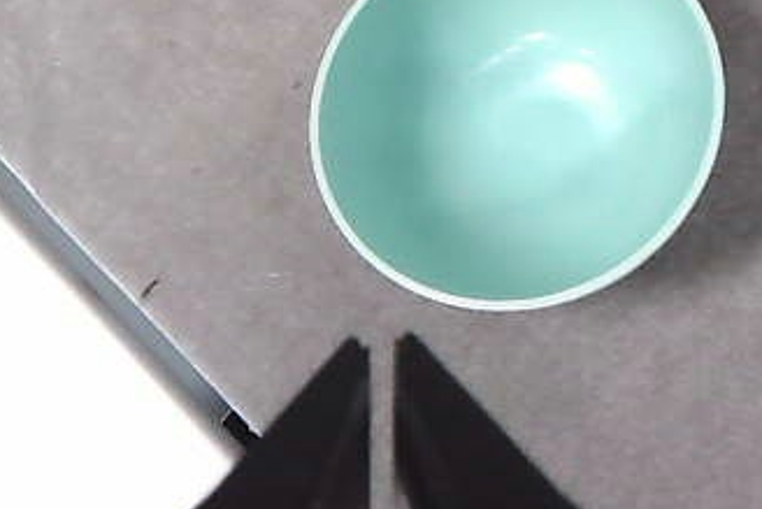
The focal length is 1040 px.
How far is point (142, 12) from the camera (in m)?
0.42
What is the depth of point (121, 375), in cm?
37.1
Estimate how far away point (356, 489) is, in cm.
10.0
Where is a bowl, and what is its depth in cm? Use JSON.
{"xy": [521, 87], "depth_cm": 35.4}
